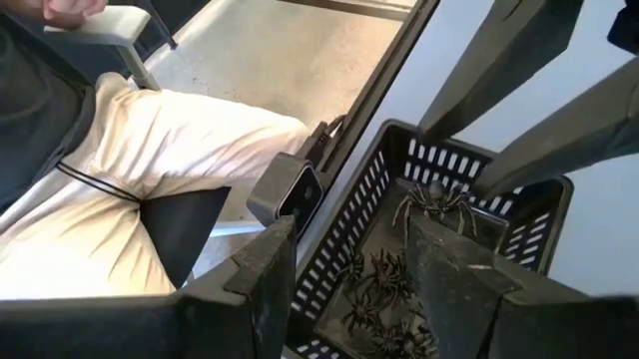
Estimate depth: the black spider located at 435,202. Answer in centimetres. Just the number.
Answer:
23.2
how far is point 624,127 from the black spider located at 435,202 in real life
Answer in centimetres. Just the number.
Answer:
16.4
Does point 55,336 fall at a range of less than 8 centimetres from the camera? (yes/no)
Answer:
yes
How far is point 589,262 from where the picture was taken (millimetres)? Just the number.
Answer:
200
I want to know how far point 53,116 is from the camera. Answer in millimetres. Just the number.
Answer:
541
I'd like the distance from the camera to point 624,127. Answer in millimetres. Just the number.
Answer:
71
